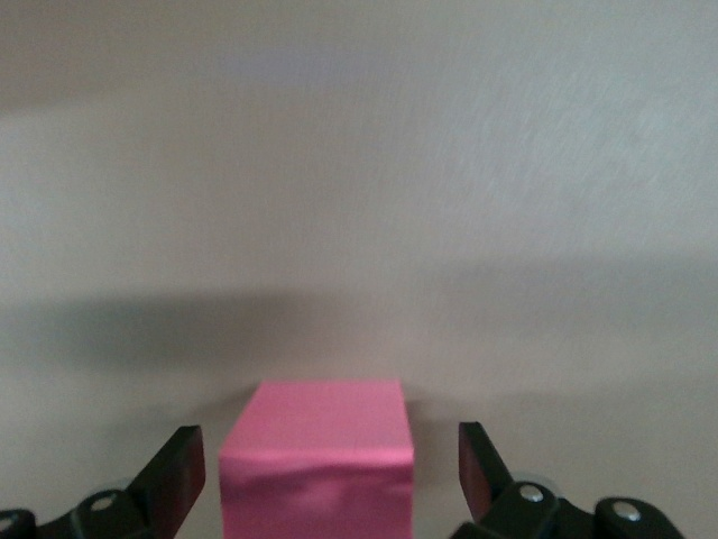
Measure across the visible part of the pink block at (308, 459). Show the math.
Actual span ≈ 5.7 cm
Edge pixels: (220, 459), (412, 459)
Apparent span = 412 - 220 = 192 px
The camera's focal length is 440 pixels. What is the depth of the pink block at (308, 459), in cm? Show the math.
Distance from the camera = focal length * actual span / apparent span = 440 * 5.7 / 192 = 13.1 cm
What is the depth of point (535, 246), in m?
0.18
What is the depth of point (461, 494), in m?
0.19
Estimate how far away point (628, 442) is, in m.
0.19
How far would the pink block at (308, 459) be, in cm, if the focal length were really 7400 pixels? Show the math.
Distance from the camera = focal length * actual span / apparent span = 7400 * 5.7 / 192 = 219.7 cm
